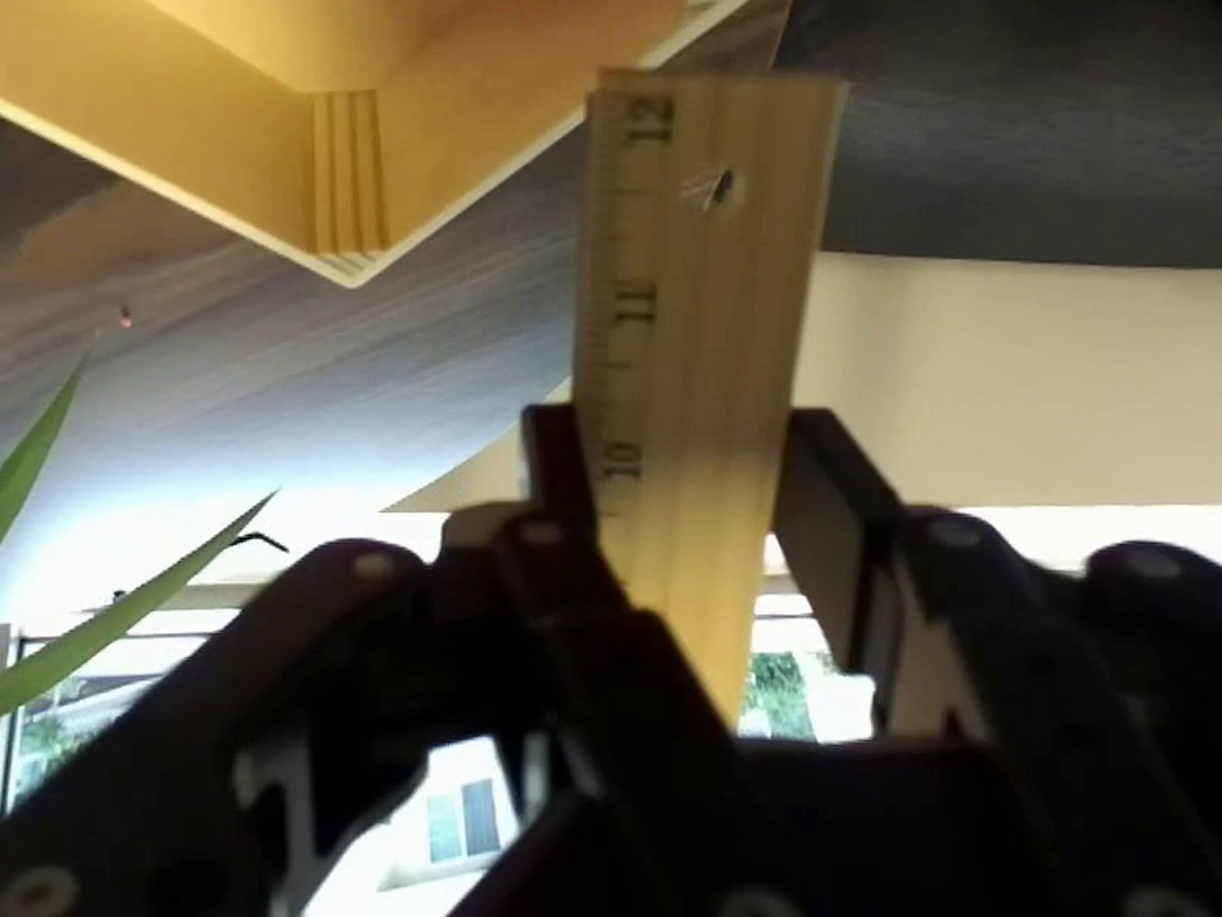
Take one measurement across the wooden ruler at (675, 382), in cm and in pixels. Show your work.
True size ≈ 3.0 cm
Edge pixels: (573, 365), (788, 402)
Apparent size = √((788 − 573)² + (402 − 365)²) = 218 px
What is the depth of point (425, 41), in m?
0.32
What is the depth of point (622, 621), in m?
0.10
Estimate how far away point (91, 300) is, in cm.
40.5
